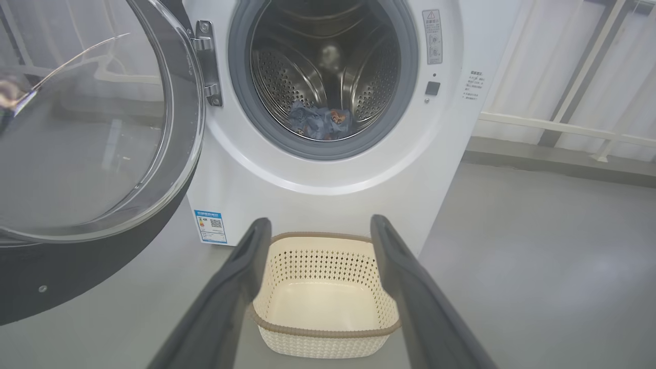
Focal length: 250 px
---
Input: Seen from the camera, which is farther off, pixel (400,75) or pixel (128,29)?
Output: pixel (400,75)
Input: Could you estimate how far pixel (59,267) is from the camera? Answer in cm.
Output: 24.5
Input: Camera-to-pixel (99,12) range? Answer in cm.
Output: 21.5
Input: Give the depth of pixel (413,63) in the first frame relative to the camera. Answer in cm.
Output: 41.1
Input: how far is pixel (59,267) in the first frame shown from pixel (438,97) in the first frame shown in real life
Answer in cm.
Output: 56.7
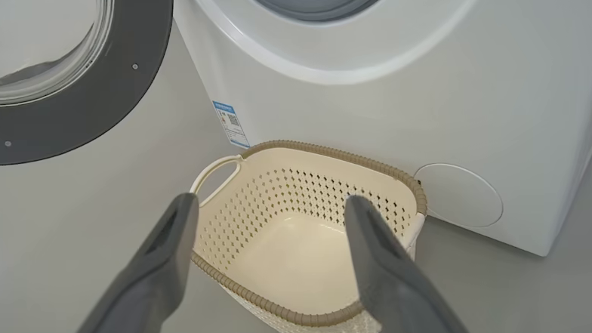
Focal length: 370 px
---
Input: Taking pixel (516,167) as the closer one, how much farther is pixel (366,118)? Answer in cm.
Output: 8.5
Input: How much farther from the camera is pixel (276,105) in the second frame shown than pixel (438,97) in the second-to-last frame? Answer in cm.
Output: 13.4
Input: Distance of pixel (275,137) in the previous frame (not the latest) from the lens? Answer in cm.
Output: 49.6
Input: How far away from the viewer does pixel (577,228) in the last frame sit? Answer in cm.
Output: 48.8
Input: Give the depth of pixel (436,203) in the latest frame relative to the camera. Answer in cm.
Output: 49.3
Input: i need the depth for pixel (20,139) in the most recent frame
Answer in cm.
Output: 44.8
